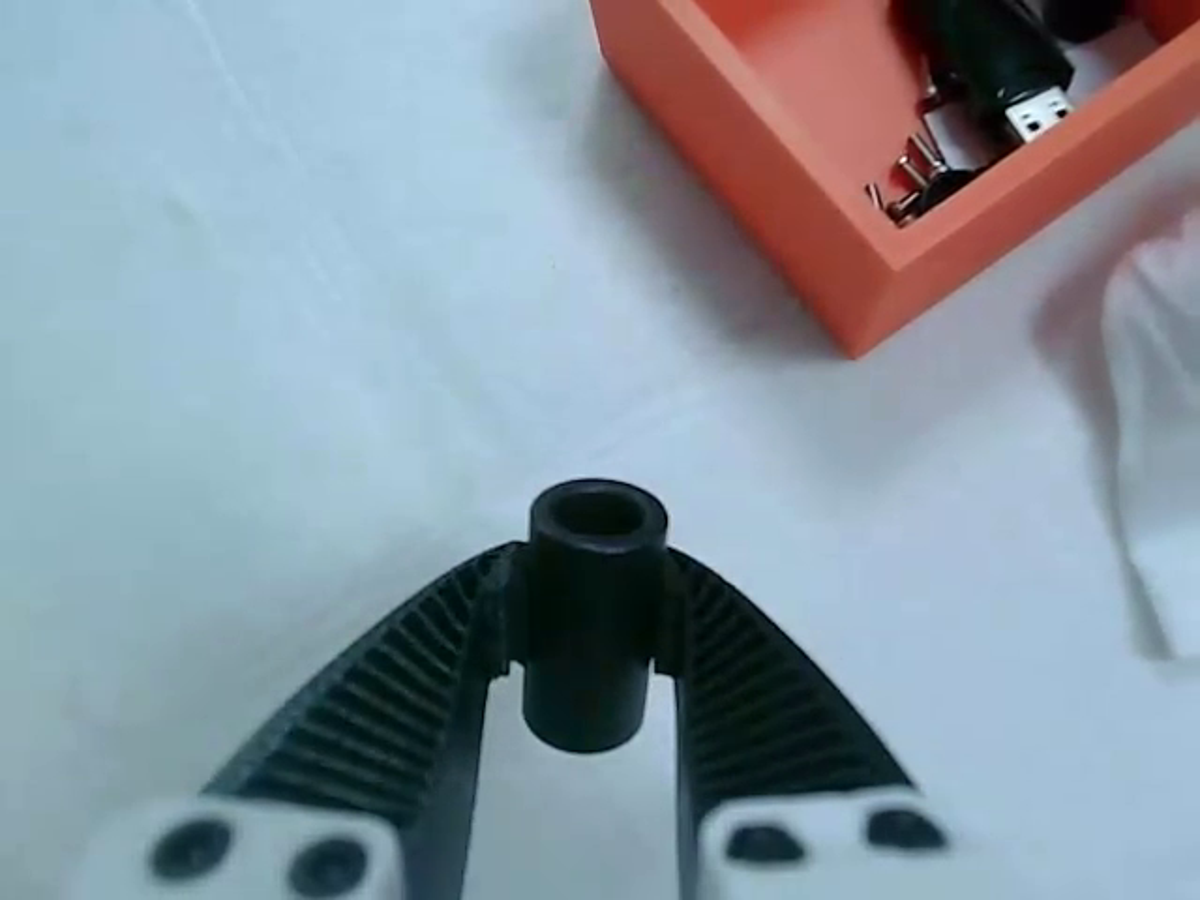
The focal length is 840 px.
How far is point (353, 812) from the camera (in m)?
0.08
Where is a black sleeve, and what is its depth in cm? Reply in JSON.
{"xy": [595, 655], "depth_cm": 12.5}
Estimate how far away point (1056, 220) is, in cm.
19.0
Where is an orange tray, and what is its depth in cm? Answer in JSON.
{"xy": [750, 186], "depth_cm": 17.8}
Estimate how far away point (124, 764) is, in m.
0.20
